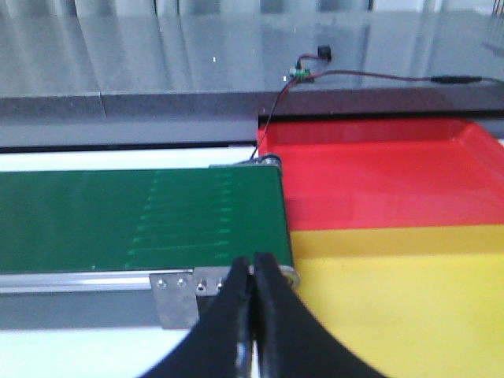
Query: Without any mirroring error, which side of the gripper does the green conveyor belt located at (74, 220) show up on in the camera image, right or left?
Result: left
Query: In the camera image, which side of the green conveyor belt located at (74, 220), left or right, is the one farther from the gripper?
Result: left
